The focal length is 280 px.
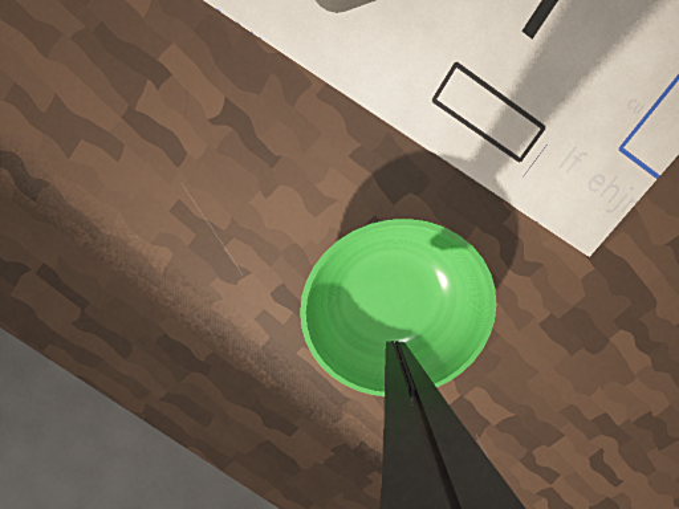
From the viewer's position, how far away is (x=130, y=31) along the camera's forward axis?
0.455 ft

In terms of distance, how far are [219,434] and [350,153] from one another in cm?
21.8

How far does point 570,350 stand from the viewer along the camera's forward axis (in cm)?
18.6

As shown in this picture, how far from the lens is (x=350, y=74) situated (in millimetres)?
142

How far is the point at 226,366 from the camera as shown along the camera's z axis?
0.19 m

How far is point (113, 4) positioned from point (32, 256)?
5.88 inches

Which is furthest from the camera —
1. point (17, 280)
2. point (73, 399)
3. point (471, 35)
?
point (73, 399)

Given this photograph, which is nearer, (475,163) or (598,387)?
(475,163)

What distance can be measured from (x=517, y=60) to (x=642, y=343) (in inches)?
7.76

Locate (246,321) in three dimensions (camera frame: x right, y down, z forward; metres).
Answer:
(-0.061, 0.044, 0.181)

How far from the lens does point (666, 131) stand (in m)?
0.15

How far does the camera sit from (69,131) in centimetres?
15.1

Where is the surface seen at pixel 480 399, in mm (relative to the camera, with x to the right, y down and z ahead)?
(100, 102, 196)

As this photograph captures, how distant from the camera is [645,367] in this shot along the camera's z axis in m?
0.19

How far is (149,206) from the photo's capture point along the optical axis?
0.530 feet

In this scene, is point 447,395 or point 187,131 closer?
point 187,131

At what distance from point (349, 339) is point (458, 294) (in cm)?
7.1
